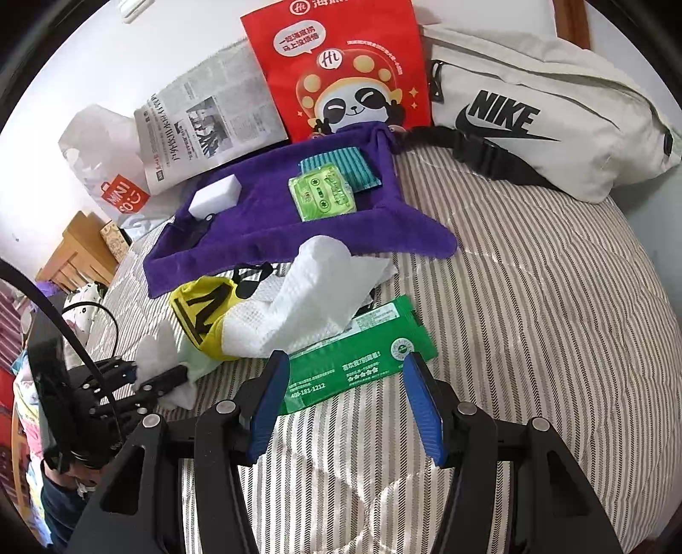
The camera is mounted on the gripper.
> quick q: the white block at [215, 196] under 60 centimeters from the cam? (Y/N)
Y.
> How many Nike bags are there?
There is one Nike bag.
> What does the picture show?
A gripper's two jaws reach over a striped bedcover holding a purple cloth, a newspaper, bags, colourful packets and crumpled white material.
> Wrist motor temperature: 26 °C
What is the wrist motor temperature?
The wrist motor temperature is 26 °C.
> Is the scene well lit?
Yes, the scene is brightly and fairly evenly lit.
